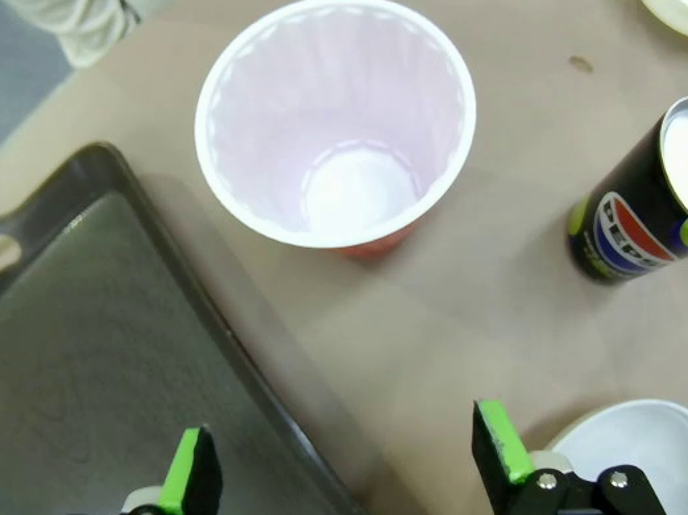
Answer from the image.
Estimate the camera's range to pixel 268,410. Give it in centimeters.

23.7 cm

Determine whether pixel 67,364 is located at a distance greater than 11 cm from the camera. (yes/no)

Yes

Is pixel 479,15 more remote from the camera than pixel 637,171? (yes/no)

Yes

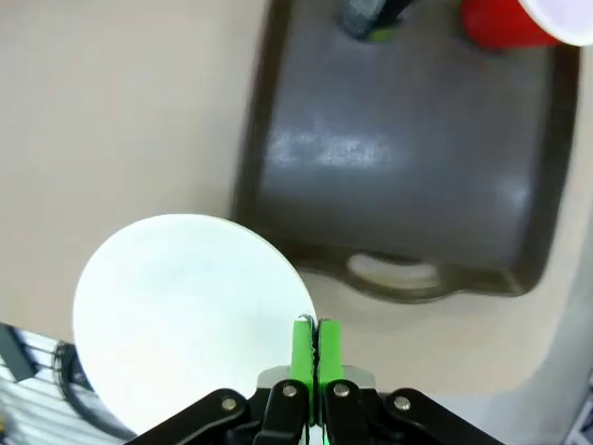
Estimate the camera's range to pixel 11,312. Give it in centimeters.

33.5 cm

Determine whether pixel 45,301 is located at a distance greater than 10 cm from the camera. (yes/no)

Yes

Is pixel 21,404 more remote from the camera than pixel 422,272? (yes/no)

Yes

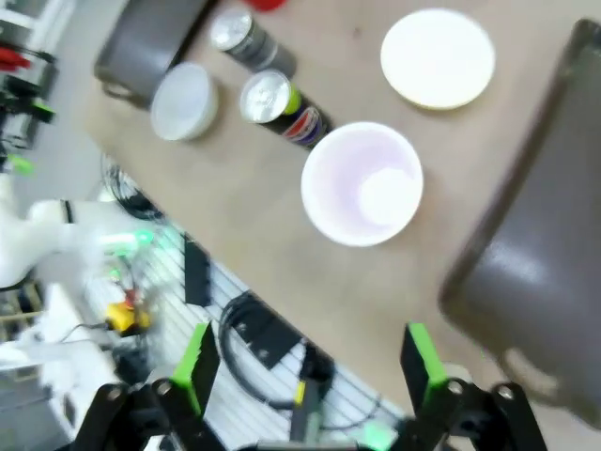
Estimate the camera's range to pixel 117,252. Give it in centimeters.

70.4 cm

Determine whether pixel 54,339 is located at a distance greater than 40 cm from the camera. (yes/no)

Yes

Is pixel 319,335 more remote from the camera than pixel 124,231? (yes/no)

No

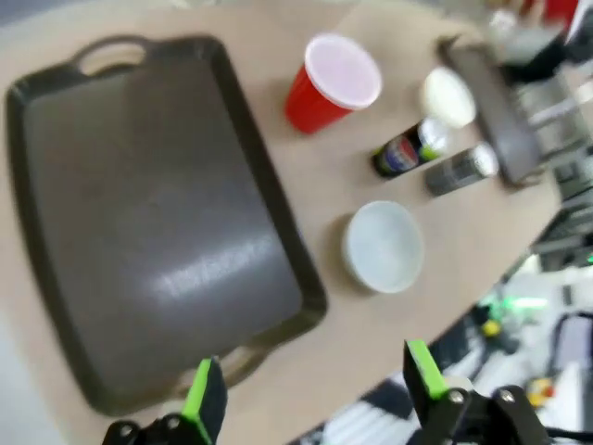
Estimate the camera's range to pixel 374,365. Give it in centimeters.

40.8 cm

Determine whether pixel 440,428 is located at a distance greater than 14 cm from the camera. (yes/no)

No

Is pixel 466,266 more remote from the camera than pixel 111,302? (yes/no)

Yes

